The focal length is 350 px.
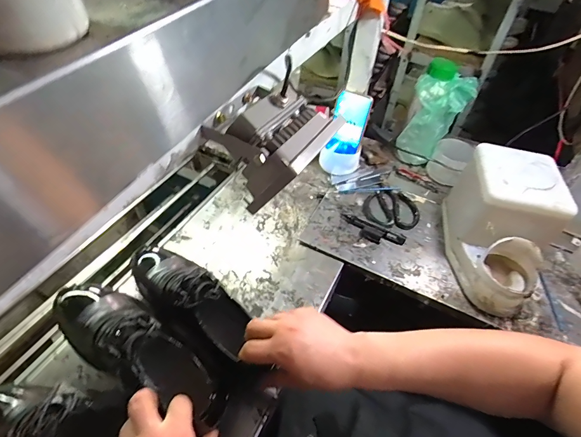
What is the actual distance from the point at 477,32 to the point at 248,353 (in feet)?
4.311

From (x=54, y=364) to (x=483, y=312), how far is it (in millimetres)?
643

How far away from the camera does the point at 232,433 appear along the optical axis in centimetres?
43.7

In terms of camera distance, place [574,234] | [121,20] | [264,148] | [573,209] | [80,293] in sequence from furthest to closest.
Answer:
[574,234], [573,209], [80,293], [264,148], [121,20]

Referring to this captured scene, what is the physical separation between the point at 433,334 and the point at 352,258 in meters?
0.240

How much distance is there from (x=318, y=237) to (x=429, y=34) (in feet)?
2.812

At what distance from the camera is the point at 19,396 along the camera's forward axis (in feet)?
1.408

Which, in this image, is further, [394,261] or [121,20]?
[394,261]

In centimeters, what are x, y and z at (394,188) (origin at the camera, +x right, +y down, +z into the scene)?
(22.4, -6.3, 75.7)

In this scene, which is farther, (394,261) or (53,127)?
(394,261)

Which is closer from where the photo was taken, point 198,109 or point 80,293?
point 80,293

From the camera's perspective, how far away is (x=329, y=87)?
4.327 ft

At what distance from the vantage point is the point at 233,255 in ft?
2.040

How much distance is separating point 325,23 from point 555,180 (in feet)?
1.453

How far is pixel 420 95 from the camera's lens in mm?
731

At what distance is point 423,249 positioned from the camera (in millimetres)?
655

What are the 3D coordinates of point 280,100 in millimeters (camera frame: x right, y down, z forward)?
(-9, -114, 338)

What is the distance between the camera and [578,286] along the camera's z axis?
63.3 centimetres

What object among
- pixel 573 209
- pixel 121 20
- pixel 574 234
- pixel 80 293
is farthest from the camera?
pixel 574 234

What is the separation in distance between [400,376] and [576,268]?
501 mm

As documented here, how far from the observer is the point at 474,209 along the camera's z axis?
752mm

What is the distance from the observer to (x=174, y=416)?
33.2cm

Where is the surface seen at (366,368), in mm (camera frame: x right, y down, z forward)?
(80, 158, 374)
